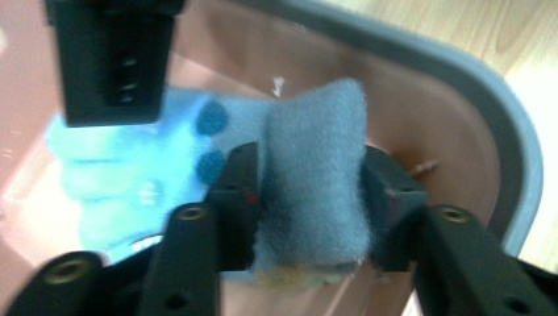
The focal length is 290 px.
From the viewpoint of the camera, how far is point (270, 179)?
0.093 meters

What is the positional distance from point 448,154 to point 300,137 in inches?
2.43

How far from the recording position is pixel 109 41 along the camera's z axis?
63 mm

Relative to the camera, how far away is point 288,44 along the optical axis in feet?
0.397

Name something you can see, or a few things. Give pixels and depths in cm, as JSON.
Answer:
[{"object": "glove", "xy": [316, 178], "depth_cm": 8.4}]

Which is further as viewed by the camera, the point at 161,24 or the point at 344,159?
the point at 344,159

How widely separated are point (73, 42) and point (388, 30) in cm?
8.6

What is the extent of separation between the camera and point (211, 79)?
7.69 inches

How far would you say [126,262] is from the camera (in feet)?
0.208

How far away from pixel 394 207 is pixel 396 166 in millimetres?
17

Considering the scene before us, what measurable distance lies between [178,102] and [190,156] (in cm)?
2.3

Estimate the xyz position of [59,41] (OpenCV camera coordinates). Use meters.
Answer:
(-0.047, -0.025, 0.061)

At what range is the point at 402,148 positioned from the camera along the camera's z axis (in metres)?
0.141

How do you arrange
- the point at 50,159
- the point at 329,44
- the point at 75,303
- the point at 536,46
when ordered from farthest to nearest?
the point at 50,159
the point at 536,46
the point at 329,44
the point at 75,303

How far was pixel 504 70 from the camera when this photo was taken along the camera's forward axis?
167mm

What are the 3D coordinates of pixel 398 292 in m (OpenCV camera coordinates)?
(0.043, 0.049, 0.103)

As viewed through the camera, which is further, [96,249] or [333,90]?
[96,249]

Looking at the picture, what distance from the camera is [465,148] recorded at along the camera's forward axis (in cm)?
9.7
